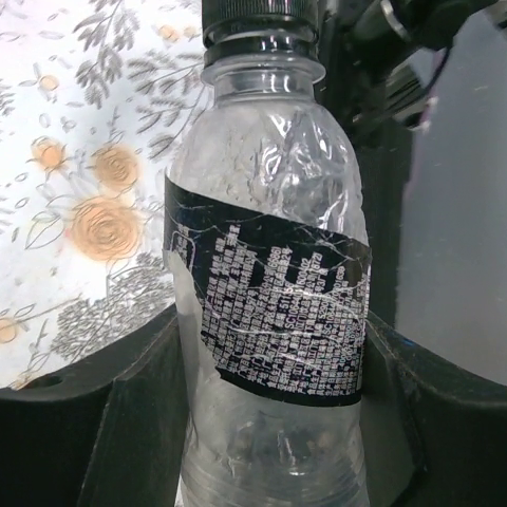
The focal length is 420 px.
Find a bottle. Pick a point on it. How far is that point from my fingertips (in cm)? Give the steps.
Where the fingertips would meet: pixel (273, 307), depth ≈ 14.9 cm
Bottle: pixel (267, 252), depth ≈ 8.8 cm
Forward = object depth - fingertip depth = 8.8 - 14.9 = -6.1 cm
Right of the fingertips ≈ -0.1 cm
Down from the fingertips ≈ -1.9 cm
Straight-line distance = √(forward² + right² + down²) = √((-6.1)² + (-0.1)² + (-1.9)²) = 6.4 cm
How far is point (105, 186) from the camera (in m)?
0.259
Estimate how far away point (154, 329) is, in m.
0.108
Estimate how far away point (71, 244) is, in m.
0.241
